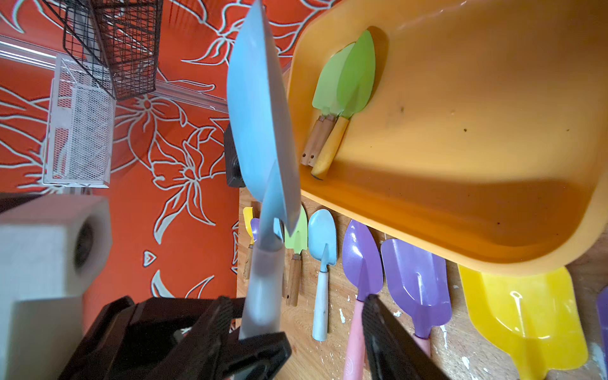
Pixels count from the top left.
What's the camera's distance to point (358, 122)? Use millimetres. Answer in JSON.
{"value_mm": 334}
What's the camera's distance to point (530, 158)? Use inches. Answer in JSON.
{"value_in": 7.2}
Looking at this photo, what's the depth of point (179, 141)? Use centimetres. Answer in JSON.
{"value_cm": 70.3}
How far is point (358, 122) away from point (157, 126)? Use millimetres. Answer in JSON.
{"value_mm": 639}
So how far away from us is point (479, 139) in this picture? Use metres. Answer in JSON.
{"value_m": 0.211}
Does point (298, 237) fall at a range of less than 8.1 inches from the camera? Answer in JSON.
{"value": false}
